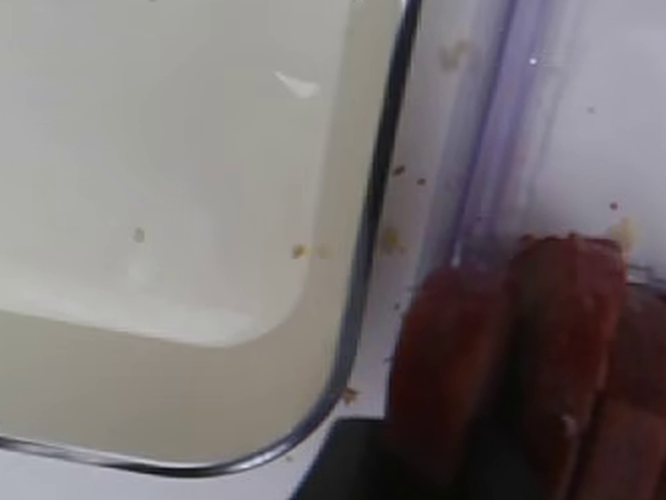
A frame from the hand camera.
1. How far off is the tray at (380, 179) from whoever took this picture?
Around 5.8 in.
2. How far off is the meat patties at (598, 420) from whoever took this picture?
Around 4.8 in.
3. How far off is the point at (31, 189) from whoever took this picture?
Around 6.9 in.
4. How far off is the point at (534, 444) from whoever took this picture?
Around 4.6 in.
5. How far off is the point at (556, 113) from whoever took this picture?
Around 6.3 in.
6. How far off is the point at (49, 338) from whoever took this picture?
Around 7.3 in.
